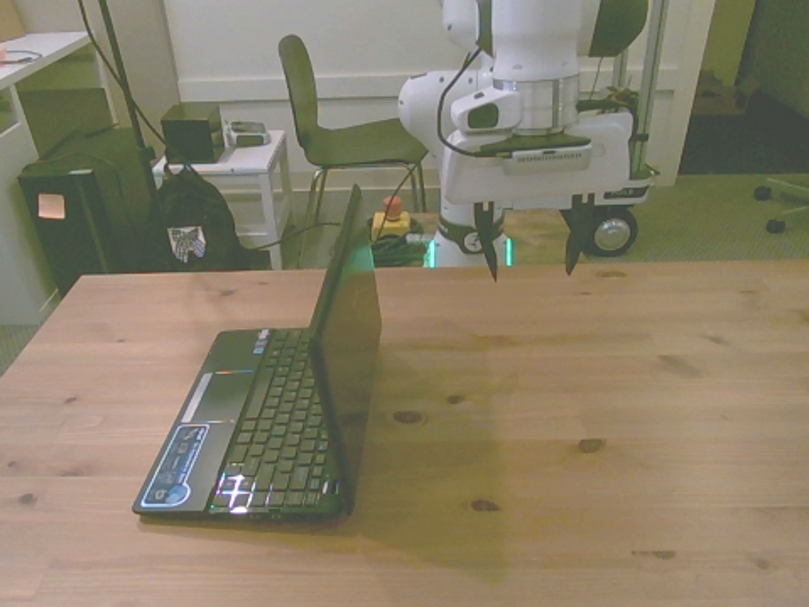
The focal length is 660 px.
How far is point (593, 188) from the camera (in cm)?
70.3
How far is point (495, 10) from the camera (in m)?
0.63
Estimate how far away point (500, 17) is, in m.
0.62
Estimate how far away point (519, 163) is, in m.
0.69
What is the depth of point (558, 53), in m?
0.62
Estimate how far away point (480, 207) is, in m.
0.72
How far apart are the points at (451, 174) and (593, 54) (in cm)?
20.9
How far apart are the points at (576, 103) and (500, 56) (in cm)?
8.9
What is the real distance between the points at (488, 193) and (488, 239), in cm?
5.5
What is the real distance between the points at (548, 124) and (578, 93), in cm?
4.5
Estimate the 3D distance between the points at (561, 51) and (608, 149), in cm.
11.8
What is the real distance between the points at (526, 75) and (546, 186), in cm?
12.2
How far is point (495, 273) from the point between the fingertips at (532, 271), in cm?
4.6
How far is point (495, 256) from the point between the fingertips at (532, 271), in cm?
5.3
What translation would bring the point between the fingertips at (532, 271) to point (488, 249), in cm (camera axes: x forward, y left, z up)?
-2.4, 5.5, 2.3
